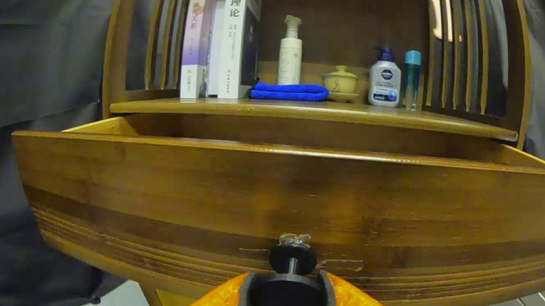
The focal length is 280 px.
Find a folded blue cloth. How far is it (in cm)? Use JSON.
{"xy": [288, 92], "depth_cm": 45.7}
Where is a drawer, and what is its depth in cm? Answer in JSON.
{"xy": [304, 199], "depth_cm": 14.6}
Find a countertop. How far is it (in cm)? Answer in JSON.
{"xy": [464, 121], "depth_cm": 30.0}
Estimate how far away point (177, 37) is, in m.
0.43
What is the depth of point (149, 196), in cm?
15.3
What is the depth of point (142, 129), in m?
0.34
